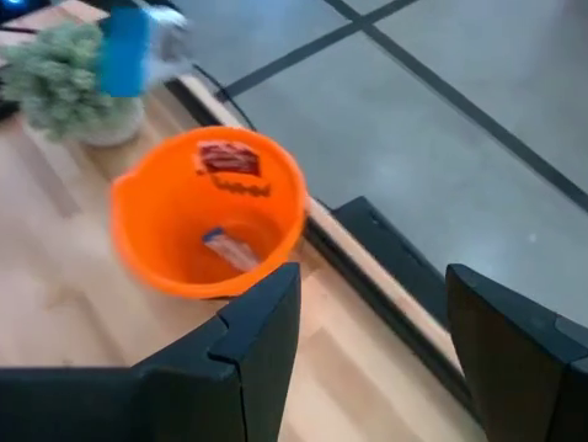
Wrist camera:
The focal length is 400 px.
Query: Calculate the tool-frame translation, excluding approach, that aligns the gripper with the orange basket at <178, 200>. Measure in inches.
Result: left by 7.3 in / down by 2.9 in
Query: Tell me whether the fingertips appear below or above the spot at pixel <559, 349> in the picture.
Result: above
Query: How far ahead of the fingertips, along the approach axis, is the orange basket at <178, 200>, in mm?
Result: around 304 mm
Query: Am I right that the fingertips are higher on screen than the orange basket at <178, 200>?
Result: no
